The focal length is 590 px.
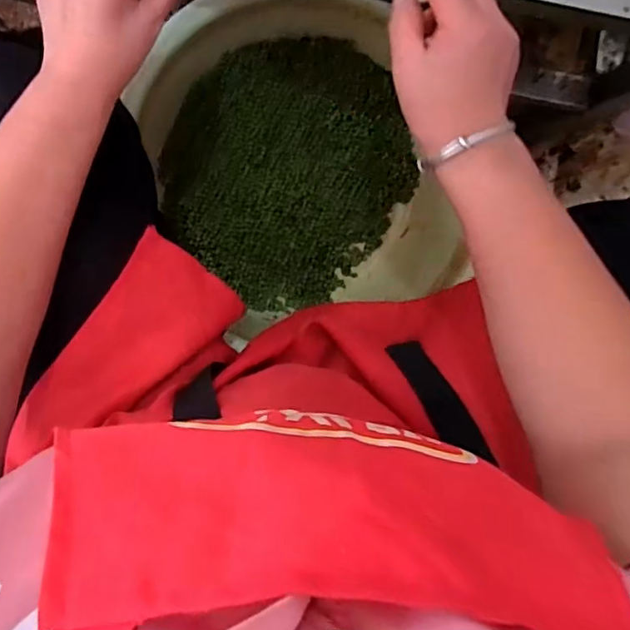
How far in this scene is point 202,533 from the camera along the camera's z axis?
0.228 m

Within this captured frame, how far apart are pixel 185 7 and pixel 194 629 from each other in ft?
1.639

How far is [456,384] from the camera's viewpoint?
514 mm

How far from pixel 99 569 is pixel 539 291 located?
275mm

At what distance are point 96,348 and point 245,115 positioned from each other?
13.43 inches

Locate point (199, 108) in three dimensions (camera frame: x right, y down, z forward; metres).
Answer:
(-0.127, -0.226, 0.608)

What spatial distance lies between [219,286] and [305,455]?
0.231 m

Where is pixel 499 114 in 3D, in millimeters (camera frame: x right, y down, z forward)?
(111, -124, 364)

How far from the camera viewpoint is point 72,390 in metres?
0.387

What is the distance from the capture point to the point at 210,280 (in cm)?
46.3

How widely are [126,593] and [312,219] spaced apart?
1.636 ft

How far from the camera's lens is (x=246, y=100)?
0.617 meters

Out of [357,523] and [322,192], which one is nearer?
[357,523]

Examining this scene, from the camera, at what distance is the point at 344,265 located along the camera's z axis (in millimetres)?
692

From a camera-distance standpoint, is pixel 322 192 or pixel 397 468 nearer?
pixel 397 468

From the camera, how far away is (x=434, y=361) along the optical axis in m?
0.532

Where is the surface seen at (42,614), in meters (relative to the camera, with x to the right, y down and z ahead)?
(-0.091, 0.097, 0.199)

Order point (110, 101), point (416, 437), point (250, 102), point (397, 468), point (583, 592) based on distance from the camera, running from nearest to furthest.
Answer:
point (583, 592), point (397, 468), point (416, 437), point (110, 101), point (250, 102)

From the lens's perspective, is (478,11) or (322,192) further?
(322,192)

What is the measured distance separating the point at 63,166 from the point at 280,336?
25.6cm

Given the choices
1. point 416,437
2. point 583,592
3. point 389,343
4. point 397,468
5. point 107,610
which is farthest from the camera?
point 389,343

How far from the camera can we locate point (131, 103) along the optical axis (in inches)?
19.96

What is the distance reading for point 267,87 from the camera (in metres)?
0.617
